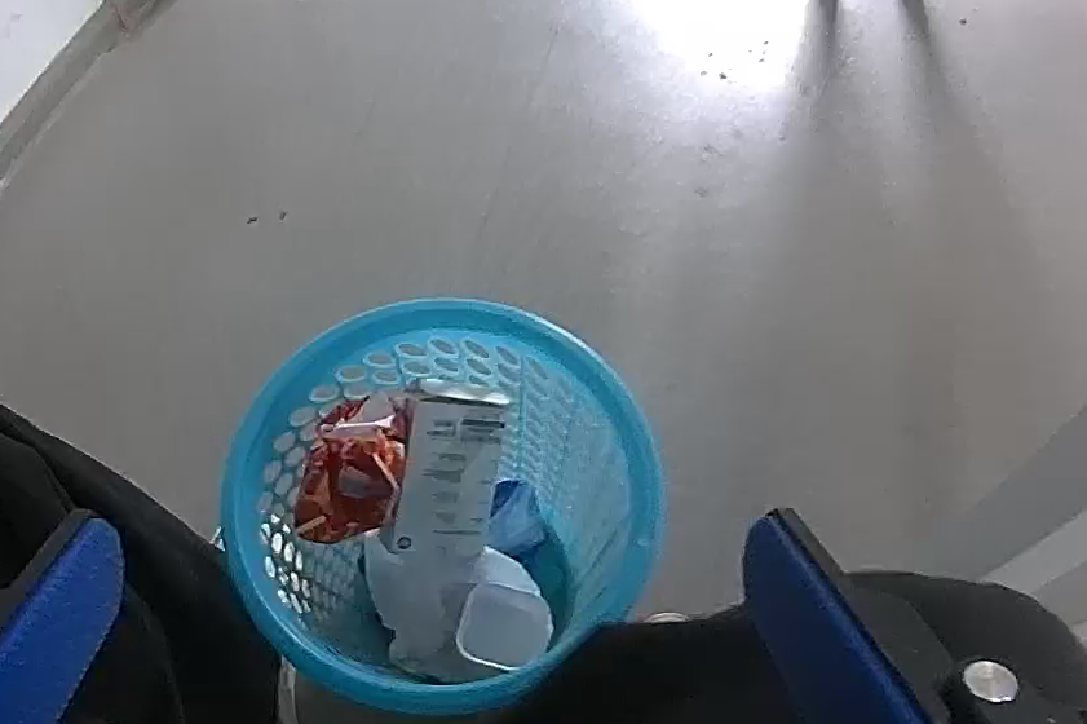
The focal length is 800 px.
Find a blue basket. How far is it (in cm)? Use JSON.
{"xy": [583, 450], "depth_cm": 54.7}
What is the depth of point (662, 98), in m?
0.976
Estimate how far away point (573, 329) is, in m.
0.800
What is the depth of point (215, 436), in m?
0.778
